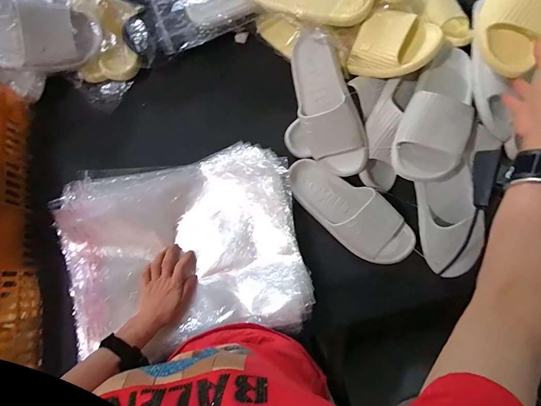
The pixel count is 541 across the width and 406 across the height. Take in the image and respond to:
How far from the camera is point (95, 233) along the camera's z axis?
584 millimetres

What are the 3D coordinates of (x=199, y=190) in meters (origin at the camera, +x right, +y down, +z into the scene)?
(-0.136, -0.023, 0.613)

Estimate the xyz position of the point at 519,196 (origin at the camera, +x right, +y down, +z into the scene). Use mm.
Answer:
(257, -7, 332)

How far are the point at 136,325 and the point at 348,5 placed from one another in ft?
2.045

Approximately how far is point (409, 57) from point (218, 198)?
16.59 inches

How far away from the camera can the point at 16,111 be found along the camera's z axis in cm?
66.2

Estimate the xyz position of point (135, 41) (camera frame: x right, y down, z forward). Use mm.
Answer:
(-274, -328, 652)

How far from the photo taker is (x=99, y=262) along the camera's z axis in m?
0.599

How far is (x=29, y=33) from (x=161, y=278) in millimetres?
526

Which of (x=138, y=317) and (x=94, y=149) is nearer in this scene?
(x=138, y=317)

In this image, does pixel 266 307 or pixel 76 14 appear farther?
pixel 76 14

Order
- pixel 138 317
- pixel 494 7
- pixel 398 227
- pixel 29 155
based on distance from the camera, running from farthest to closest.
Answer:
pixel 29 155 → pixel 398 227 → pixel 138 317 → pixel 494 7

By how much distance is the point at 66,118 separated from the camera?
0.699 meters

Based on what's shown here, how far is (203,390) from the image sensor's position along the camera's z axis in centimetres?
25.5

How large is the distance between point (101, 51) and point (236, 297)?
0.570 metres

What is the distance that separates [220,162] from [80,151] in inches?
13.14

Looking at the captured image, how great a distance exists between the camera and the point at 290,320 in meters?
0.563

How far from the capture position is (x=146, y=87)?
0.706 meters

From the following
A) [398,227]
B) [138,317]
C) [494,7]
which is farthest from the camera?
[398,227]

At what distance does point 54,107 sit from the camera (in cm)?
69.4

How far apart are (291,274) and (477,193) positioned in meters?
0.313

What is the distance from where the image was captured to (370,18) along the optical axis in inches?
21.37

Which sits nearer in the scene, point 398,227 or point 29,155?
point 398,227
